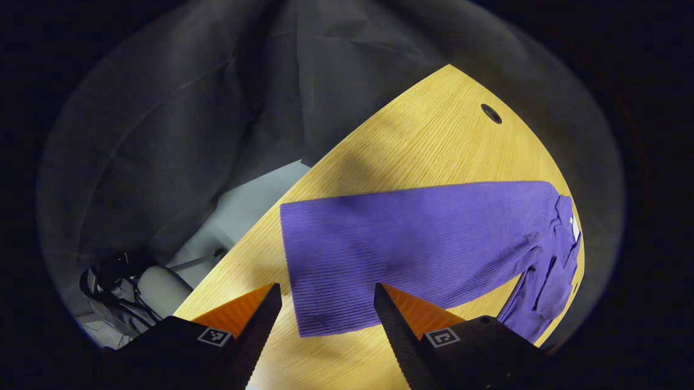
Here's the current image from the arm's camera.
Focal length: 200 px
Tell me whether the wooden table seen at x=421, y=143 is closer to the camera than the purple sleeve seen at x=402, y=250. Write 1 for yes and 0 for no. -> 0
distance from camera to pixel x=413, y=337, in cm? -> about 6.6 centimeters
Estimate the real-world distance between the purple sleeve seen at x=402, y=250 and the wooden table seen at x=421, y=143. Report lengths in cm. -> about 13.0 centimeters
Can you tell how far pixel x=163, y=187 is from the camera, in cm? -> about 33.5 centimeters
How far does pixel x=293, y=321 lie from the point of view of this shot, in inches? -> about 4.6 inches
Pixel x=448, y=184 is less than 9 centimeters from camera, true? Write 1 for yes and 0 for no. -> 0
